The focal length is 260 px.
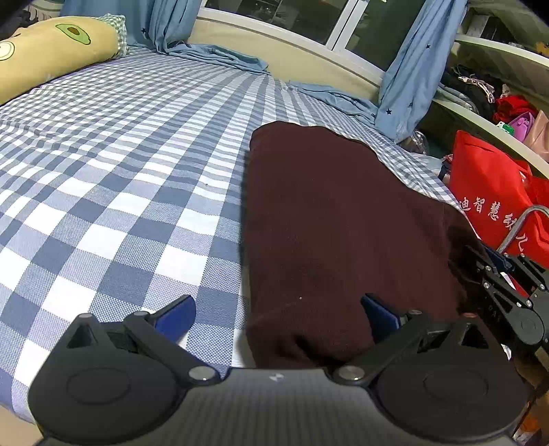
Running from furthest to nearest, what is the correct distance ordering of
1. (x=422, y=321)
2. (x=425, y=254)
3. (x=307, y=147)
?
(x=307, y=147)
(x=425, y=254)
(x=422, y=321)

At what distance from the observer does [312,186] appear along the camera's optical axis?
0.723 ft

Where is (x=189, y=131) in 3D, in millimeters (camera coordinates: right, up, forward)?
(-131, 159, 342)

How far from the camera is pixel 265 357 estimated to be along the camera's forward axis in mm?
129

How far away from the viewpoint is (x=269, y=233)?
18.1 centimetres

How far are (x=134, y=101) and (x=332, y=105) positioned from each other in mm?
1017

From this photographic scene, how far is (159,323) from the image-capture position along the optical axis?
3.88 inches

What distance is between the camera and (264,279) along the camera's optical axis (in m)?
0.16

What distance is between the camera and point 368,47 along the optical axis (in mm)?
1175

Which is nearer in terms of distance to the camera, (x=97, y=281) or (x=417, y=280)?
(x=97, y=281)

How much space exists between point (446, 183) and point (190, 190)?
0.98 metres

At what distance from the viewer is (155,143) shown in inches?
11.15

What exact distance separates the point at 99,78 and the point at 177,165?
0.48 m

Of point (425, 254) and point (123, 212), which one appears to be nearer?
point (123, 212)

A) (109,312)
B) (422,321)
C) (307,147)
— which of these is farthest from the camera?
(307,147)

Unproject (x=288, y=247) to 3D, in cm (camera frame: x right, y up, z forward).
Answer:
(0.7, -0.7, 17.0)

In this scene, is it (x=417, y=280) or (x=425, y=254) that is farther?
(x=425, y=254)

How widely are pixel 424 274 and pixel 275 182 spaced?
0.569 ft

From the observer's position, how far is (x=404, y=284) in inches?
8.04

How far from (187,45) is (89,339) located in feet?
4.65

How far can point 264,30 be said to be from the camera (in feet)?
3.46

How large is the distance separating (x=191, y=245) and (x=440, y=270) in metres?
0.25

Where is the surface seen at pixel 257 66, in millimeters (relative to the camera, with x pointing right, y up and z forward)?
(-105, 927, 1144)
